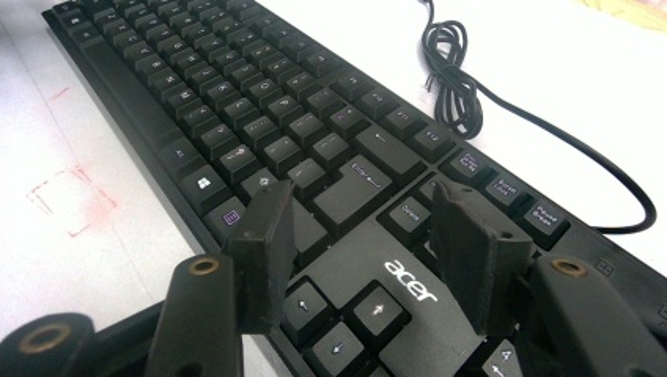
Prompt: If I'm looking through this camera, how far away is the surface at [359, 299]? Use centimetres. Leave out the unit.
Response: 12.6

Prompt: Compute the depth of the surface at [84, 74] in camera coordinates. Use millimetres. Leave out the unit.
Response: 212

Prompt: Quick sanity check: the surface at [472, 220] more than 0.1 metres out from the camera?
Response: No.

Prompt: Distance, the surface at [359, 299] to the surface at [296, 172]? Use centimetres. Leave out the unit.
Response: 6.3

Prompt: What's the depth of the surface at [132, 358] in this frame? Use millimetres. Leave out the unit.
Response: 60

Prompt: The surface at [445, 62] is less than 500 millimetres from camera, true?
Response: Yes.

